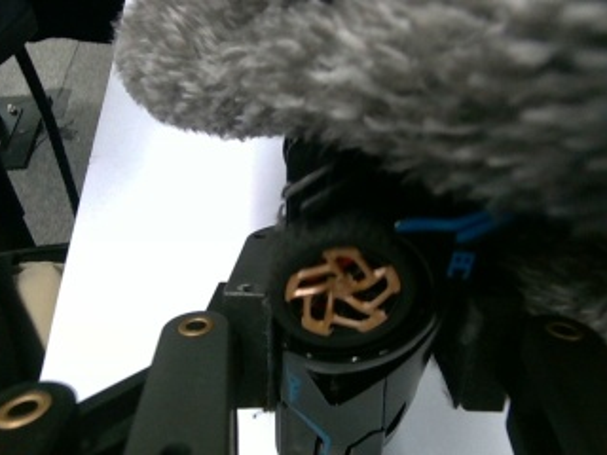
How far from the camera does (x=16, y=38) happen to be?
28.3 cm

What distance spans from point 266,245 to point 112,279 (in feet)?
0.47

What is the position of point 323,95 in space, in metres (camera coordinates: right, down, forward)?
(0.003, -0.020, 0.063)

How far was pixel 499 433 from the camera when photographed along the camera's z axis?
0.550 feet

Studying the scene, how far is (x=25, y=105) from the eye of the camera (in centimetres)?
124.5

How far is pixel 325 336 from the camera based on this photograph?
0.07m

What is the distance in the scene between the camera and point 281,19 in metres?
0.07

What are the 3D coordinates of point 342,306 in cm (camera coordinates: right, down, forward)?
(0.7, 1.4, 7.2)

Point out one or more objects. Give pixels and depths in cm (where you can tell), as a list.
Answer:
- fluffy cover (480,86)
- black cylinder (346,292): 7.2 cm

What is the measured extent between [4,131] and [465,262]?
1439 millimetres

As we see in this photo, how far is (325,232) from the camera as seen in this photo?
73 mm

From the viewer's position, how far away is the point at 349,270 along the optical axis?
0.07 m

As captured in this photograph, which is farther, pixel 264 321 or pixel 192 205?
pixel 192 205

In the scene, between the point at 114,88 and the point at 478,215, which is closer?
the point at 478,215

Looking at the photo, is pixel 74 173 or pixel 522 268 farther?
pixel 74 173

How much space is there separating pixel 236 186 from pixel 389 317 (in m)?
0.18

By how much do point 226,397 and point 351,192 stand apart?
0.134 feet

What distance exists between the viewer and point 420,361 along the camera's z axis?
77 mm
